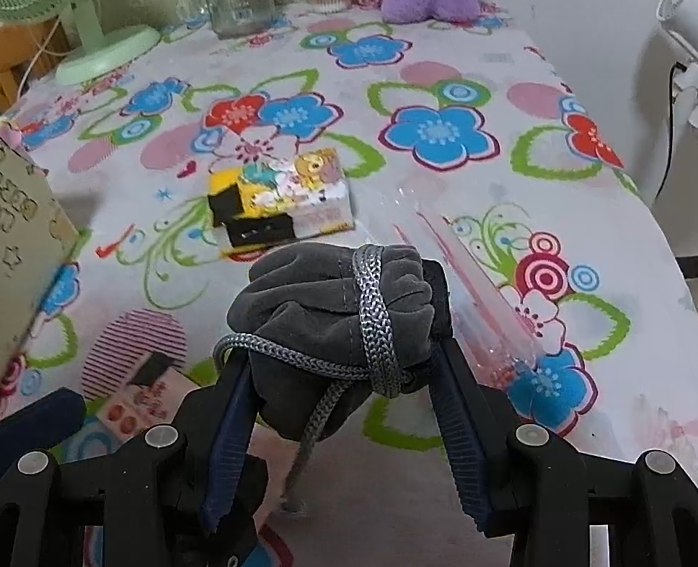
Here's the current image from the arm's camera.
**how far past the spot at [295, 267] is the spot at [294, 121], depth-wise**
About 20 cm.

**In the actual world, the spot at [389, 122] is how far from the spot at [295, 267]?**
About 22 cm.

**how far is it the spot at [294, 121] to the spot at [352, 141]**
About 6 cm.

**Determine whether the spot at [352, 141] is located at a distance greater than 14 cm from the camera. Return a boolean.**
True

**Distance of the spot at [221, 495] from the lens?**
About 8 cm.

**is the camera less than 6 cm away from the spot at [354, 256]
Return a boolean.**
False

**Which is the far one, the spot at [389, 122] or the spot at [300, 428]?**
The spot at [389, 122].

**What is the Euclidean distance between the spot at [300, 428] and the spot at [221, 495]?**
About 4 cm.

